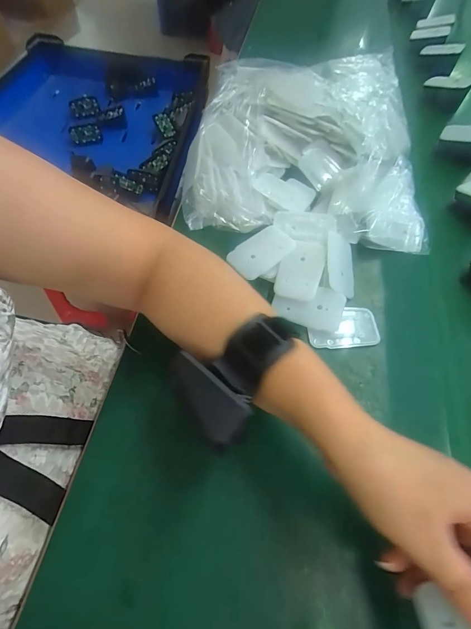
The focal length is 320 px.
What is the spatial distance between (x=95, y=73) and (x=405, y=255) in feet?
2.805

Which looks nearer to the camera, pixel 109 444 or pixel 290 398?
pixel 290 398

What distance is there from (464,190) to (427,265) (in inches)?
4.88

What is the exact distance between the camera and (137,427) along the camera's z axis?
289 millimetres

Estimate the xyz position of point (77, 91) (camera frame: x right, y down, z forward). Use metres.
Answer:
(-0.381, -0.537, 0.781)

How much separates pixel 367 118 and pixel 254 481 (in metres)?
0.410

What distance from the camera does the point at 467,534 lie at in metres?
0.189

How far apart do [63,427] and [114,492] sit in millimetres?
74

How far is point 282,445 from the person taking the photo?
0.286 metres

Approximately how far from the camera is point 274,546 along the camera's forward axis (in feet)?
0.856

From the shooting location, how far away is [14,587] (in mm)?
265

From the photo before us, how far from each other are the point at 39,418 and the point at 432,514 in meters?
0.292

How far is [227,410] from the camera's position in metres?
0.202

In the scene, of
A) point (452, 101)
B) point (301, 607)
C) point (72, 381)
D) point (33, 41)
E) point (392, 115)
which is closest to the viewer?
point (301, 607)

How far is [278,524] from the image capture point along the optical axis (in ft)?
0.878

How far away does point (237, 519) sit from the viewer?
0.275 m

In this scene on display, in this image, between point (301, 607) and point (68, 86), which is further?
point (68, 86)

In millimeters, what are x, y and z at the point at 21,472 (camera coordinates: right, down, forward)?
(-167, 123, 253)

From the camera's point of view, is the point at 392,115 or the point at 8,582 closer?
the point at 8,582

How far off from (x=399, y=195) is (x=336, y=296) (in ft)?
0.514

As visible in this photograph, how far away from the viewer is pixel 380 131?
37.7cm

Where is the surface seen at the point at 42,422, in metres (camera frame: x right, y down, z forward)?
(-0.167, 0.093, 0.279)

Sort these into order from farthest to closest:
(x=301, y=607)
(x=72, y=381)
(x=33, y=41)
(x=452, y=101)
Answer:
1. (x=33, y=41)
2. (x=452, y=101)
3. (x=72, y=381)
4. (x=301, y=607)
